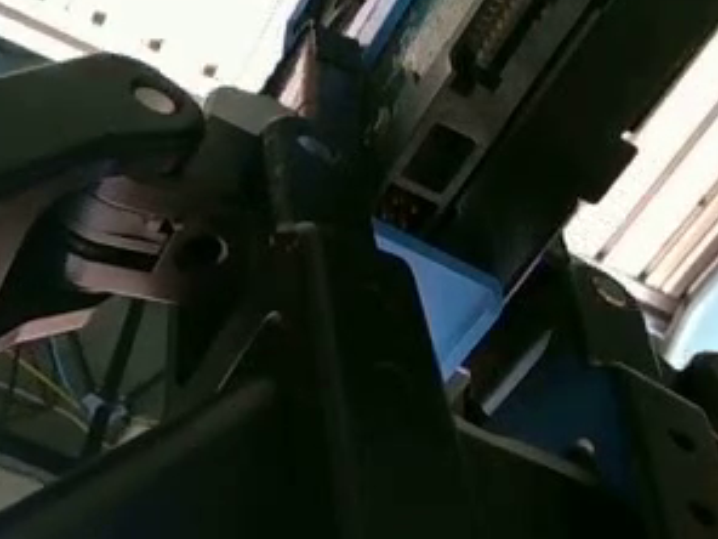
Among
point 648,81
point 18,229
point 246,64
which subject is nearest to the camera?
point 18,229

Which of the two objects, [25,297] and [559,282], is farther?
[559,282]

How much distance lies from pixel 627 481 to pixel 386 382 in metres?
0.03

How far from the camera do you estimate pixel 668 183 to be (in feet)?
2.25

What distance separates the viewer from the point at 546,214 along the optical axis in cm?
12.8

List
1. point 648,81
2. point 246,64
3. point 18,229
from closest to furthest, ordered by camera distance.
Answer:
1. point 18,229
2. point 648,81
3. point 246,64

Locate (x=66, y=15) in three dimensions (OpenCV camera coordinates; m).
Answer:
(-0.191, -0.166, 0.615)

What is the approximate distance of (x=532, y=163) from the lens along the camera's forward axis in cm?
12.5

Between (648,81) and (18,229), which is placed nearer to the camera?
(18,229)

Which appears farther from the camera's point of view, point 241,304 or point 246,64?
point 246,64

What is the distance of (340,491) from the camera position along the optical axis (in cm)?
7.4

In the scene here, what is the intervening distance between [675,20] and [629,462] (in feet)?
0.17

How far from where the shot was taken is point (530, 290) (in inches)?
5.35

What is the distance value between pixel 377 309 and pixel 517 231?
4.1 centimetres

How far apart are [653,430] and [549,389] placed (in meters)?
0.02

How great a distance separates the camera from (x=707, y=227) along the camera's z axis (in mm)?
708

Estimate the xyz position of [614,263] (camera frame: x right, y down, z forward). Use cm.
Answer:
(19.2, -0.5, 72.6)

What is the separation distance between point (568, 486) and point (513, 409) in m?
0.03

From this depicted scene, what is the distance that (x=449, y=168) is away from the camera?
0.13 m

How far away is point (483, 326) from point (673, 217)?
24.02 inches

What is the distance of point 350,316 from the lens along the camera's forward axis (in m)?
0.09

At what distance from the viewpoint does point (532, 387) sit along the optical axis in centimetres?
12.5

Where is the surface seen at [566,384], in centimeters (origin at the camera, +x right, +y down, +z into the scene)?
(2.5, 1.4, 11.8)
